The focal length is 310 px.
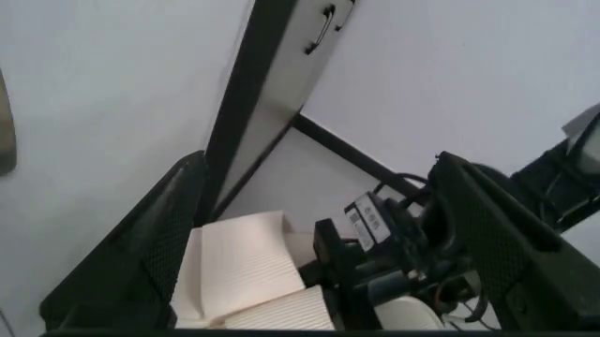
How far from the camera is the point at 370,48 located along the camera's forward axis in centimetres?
91.6
